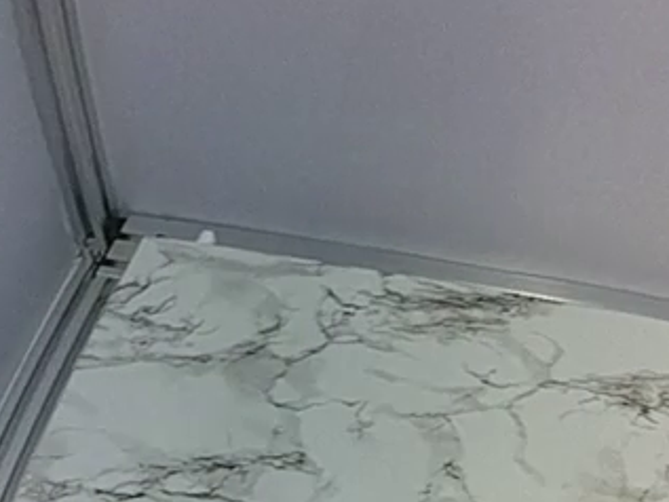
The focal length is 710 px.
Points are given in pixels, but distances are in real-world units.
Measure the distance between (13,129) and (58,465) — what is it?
0.731ft

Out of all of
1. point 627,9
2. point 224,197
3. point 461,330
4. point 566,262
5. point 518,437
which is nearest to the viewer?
point 627,9

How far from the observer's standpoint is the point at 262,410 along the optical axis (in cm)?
42.4

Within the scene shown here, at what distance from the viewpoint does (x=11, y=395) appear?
0.46 m

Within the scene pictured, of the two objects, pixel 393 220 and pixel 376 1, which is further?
pixel 393 220

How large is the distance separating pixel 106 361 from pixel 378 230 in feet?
0.71

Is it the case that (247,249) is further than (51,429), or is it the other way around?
(247,249)

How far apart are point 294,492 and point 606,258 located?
0.930 ft

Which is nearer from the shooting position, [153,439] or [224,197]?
[153,439]

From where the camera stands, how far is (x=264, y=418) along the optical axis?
16.51 inches

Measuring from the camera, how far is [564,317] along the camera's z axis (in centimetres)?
47.7

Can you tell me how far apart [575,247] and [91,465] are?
1.182ft

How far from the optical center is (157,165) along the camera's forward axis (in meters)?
0.54

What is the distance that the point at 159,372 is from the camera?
445 millimetres

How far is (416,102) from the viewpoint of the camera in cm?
45.0

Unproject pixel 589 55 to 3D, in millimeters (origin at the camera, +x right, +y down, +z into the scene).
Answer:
(149, -120, 398)

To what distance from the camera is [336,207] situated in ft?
1.72

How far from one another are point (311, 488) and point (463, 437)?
0.316ft

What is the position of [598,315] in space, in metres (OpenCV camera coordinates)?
(0.187, 0.044, 0.479)

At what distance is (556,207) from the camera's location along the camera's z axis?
480 millimetres

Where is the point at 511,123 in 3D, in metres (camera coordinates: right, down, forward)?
(0.112, -0.083, 0.443)

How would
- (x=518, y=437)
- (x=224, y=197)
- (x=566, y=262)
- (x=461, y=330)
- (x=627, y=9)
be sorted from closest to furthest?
(x=627, y=9) < (x=518, y=437) < (x=461, y=330) < (x=566, y=262) < (x=224, y=197)

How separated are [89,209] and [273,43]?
21.2cm
